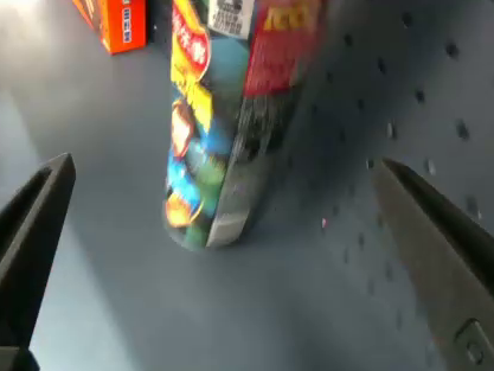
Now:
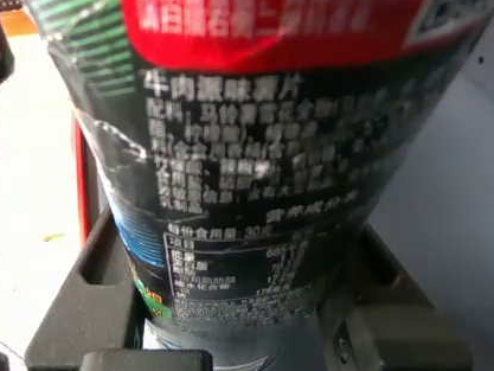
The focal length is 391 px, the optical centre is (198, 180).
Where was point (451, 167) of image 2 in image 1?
hidden
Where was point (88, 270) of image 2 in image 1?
on the gripper
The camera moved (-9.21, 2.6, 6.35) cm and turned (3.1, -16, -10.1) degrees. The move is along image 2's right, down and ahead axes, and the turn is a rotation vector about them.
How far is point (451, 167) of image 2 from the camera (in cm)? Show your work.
Match in image 1: hidden, so can't triangulate
Estimated depth ≈ 25.9 cm
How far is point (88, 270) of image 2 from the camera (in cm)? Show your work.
Match in image 1: it moves with the camera, so can't triangulate
Estimated depth ≈ 8.8 cm
